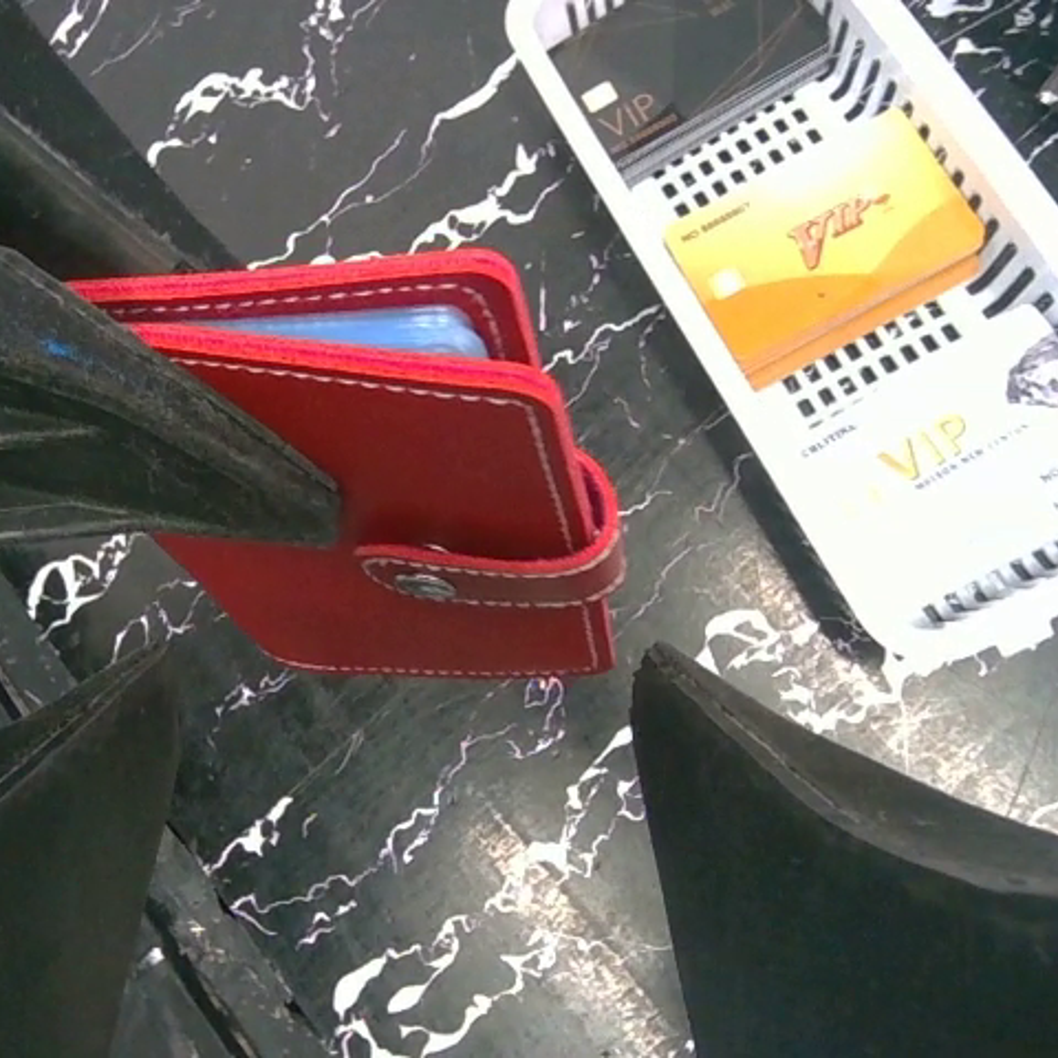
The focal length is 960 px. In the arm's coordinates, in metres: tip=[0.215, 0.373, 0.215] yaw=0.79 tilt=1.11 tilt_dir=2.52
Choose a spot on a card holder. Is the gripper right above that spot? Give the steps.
Card holder: at (406, 519)
Spot straight below the gripper: (452, 674)
Offset right in the image ≈ 0.006 m, after correcting for the viewing angle (in raw pixels, the point is left of the landing spot)
Offset up in the image ≈ 0.018 m
Image right, in the arm's axes = (cos(yaw), sin(yaw)) = (cos(0.79), sin(0.79)) = (0.704, 0.710)
Image up, in the arm's axes = (-sin(yaw), cos(yaw)) = (-0.710, 0.704)
Move = offset right × image right + offset up × image up = 0.006 × (0.704, 0.710) + 0.018 × (-0.710, 0.704) = (-0.009, 0.017) m
Target = tip + move = (0.215, 0.373) + (-0.009, 0.017) = (0.206, 0.390) m
Distance to move = √((-0.009)² + 0.017²) = 0.019 m
Lined up (within 0.02 m)? 0.019 < 0.02, so yes
